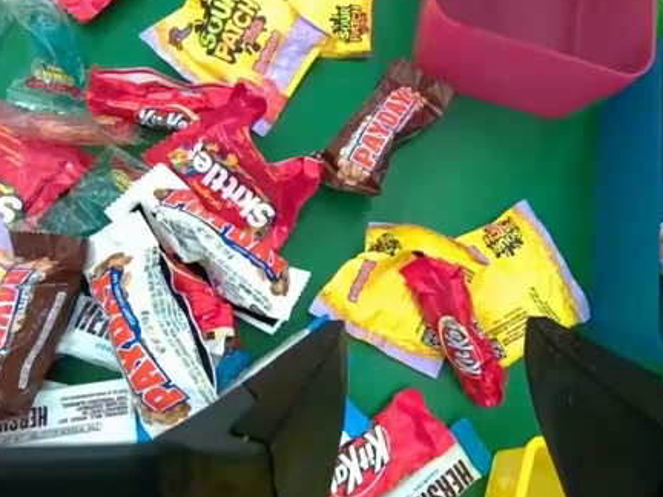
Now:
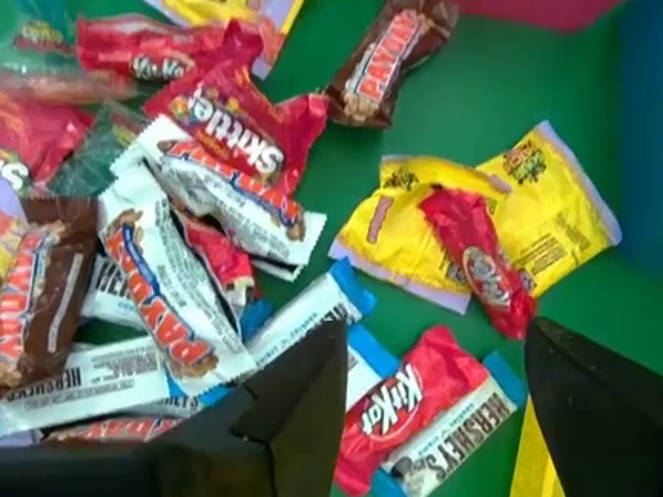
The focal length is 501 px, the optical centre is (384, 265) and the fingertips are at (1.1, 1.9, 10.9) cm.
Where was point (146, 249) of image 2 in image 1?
[132, 293]
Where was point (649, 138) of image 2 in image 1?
[619, 225]
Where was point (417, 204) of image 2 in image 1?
[399, 269]
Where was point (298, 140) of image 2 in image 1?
[290, 198]
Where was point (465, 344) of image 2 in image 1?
[435, 409]
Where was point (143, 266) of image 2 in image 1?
[127, 310]
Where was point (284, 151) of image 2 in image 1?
[276, 208]
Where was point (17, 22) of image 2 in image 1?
[32, 64]
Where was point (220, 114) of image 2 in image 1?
[217, 167]
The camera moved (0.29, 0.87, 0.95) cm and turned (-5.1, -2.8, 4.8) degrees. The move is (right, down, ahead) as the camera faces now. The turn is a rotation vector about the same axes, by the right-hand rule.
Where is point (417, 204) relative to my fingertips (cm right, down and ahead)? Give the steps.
In image 1: (399, 269)
Lens distortion: small
With the camera's turn undone = (399, 269) rotated by (5.1, 2.8, -4.8) degrees = (422, 222)
Shift in y = 222 − 204 = 18 px
Pixels from centre = 222 − 265 = -43 px
Depth = (focal length × move down − pixels from centre × move ahead) ÷ shift = (501 × 0.87 − (-43) × 0.95) ÷ 18 = (435.87 − (-40.85)) ÷ 18 = 476.72 ÷ 18 = 26.5 cm
Right of the camera = (x − centre x) × depth ÷ focal length = (417 − 384) × 26.5 ÷ 501 = 1.7 cm
Down from the camera = (y − centre y) × depth ÷ focal length = (204 − 265) × 26.5 ÷ 501 = -3.2 cm
From the fingertips = (right, down, depth) − fingertips = (1.7, -3.2, 26.5) − (1.1, 1.9, 10.9) = (0.6, -5.1, 15.6) cm
Between the fingers? no
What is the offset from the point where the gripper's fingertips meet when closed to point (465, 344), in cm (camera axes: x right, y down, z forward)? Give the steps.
In image 1: (435, 409)
Lens distortion: small, but there's too little parallax to triangulate reliably
Depth by eye ≈ 26.8 cm
Right of the camera = (x − centre x) × depth ÷ focal length = (465 − 384) × 26.8 ÷ 501 = 4.3 cm
Down from the camera = (y − centre y) × depth ÷ focal length = (344 − 265) × 26.8 ÷ 501 = 4.2 cm
From the fingertips = (right, down, depth) − fingertips = (4.3, 4.2, 26.8) − (1.1, 1.9, 10.9) = (3.2, 2.3, 15.9) cm
Between the fingers? no
